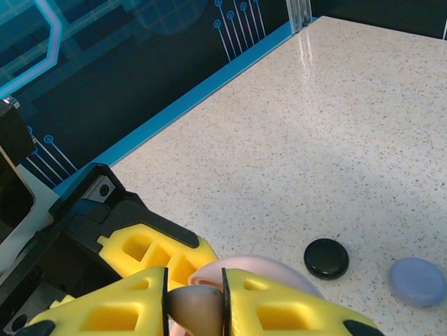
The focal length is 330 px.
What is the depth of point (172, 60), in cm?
70.7
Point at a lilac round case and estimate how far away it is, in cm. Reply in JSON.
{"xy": [418, 280], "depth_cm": 32.6}
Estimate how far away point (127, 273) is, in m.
0.122
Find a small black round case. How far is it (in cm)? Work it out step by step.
Position in the image: (327, 258)
Opposite edges: (326, 238), (326, 279)
Size in the image = 279 - 238 = 41 px
Real size: about 4.6 cm
Depth = focal length * real size / size in the image = 330 * 4.6 / 41 = 37.0 cm
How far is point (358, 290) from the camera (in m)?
0.356
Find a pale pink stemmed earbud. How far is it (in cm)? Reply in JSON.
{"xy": [198, 321], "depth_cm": 8.0}
